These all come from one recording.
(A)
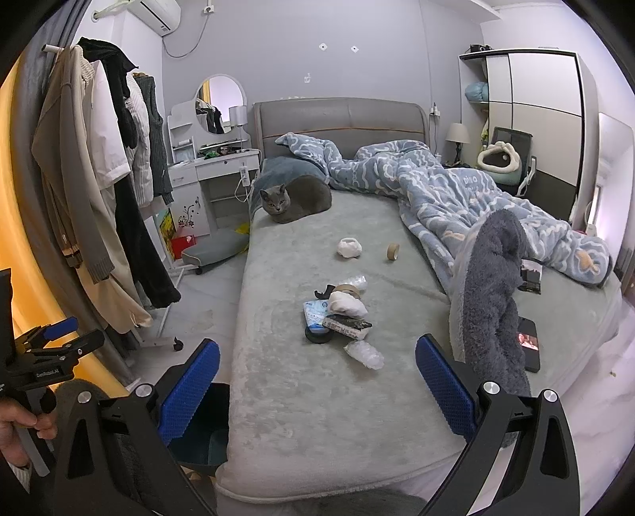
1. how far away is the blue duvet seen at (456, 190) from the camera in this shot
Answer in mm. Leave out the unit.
902
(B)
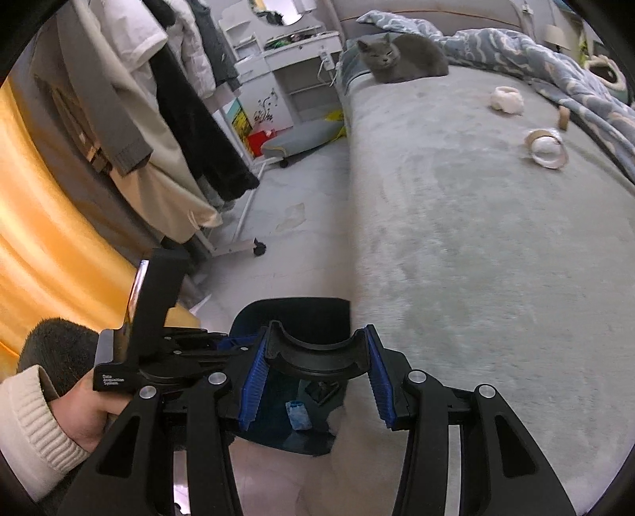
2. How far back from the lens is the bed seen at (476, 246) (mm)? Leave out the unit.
146
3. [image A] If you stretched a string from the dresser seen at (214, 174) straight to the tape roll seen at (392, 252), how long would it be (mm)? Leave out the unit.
1504
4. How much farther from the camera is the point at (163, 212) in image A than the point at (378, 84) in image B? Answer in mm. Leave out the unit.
998
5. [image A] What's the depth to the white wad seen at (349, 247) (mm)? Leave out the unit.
639
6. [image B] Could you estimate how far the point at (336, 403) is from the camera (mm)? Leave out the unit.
481
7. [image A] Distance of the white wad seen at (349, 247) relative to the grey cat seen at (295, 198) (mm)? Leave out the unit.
409
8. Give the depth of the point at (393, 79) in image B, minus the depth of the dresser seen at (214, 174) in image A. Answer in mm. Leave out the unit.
-1085
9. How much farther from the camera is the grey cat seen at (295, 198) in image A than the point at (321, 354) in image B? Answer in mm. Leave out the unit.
828
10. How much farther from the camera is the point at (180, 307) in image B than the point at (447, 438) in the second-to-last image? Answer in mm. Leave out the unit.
448
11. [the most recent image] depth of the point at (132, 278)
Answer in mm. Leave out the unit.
512
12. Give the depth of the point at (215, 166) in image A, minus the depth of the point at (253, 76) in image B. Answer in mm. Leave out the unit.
394
